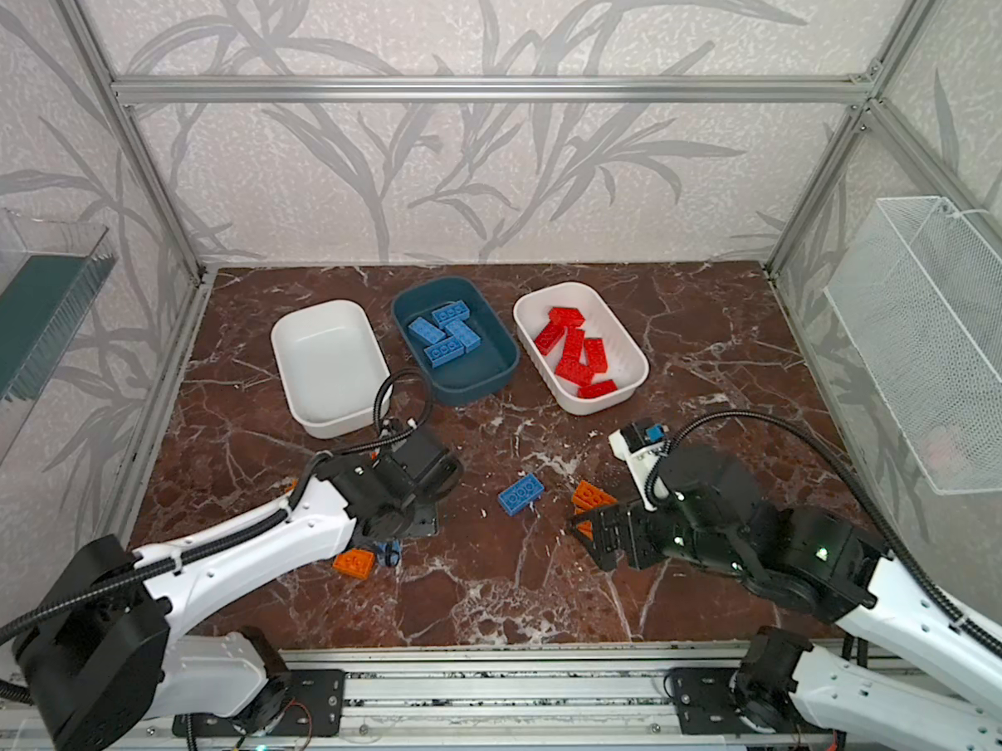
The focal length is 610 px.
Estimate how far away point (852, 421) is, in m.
1.055
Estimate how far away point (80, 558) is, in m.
0.438
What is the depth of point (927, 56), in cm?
88.2
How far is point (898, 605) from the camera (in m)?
0.468
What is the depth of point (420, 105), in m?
1.005
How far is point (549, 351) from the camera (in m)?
1.086
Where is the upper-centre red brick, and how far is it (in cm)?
(559, 319), 109.6 cm
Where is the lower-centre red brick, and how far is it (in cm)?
(570, 367), 105.5 cm
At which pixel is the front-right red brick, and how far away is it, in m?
(549, 336), 1.095 m
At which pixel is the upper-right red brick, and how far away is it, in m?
(597, 358), 1.070 m
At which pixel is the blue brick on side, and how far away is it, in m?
(457, 310), 1.128 m
